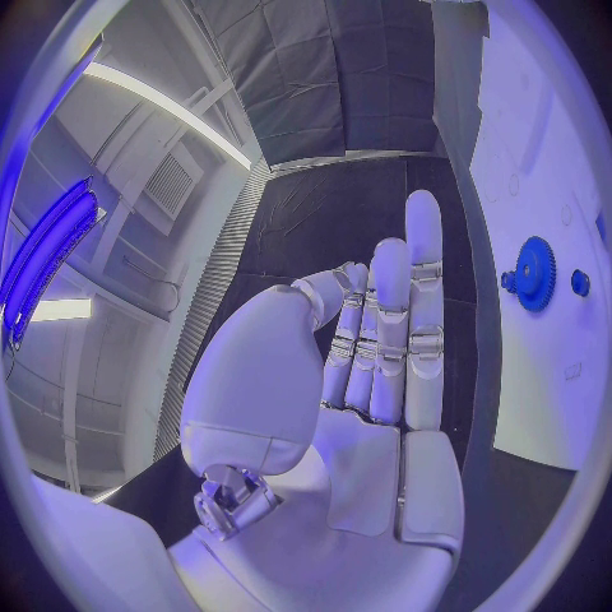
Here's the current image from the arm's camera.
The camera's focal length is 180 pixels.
Check which of pixel 211,202 and pixel 315,175 is farther from the camera.
(A) pixel 211,202
(B) pixel 315,175
Answer:
A
Is pixel 253,254 less than 160 centimeters out from the lens?
(A) Yes
(B) No
Answer:
A
what is distance of pixel 204,242 to the camera
(A) 39 centimeters
(B) 78 centimeters
(C) 155 centimeters
Answer:
C
From pixel 253,254, how far is pixel 315,175?
(A) 39 centimeters
(B) 106 centimeters
(C) 64 centimeters
(D) 24 centimeters
Answer:
C
How much distance lies between pixel 293,205 and pixel 293,114, point to point?
(A) 54 centimeters
(B) 35 centimeters
(C) 23 centimeters
Answer:
A
